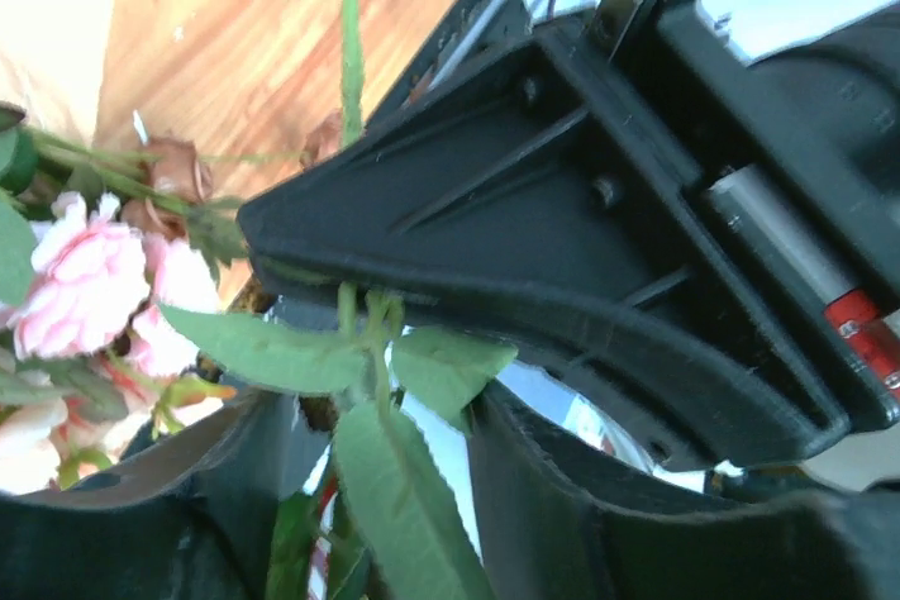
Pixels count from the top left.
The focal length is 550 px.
If the paper at pixel <9, 51> were picked up and set down at the pink-cream blossom at pixel <162, 355>, it would have traveled across the image to the right.
The paper at pixel <9, 51> is the target; the vertical direction the pink-cream blossom at pixel <162, 355> needs to travel in the image is up.
